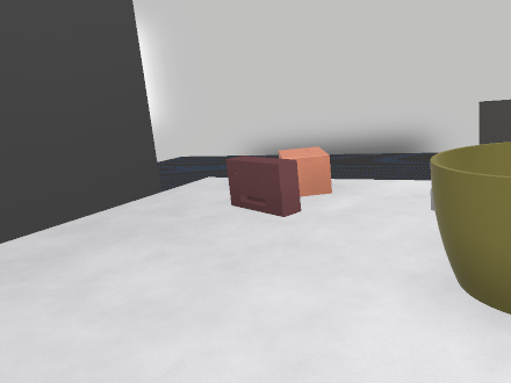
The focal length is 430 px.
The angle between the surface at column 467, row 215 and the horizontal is 85 degrees.
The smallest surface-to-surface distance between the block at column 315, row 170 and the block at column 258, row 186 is 26mm.
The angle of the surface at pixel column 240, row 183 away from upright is 0 degrees.
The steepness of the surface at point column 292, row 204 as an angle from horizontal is 90 degrees.
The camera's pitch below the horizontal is 12 degrees.
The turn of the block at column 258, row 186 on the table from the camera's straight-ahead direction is 36 degrees.
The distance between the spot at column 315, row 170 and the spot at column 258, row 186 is 73mm.
